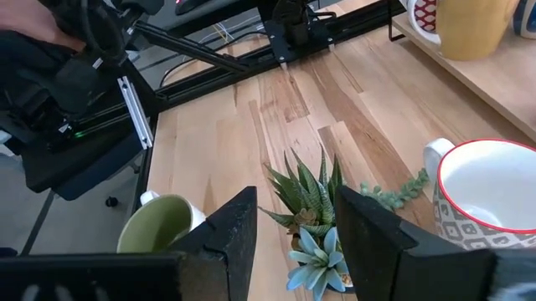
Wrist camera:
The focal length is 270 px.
[INFO] approach-axis distance from fingertips to the spiky plant at 311,219: 4 inches
[INFO] tool-frame planar end effector move to the spiky plant at 311,219: 1 inch right, 3 inches down
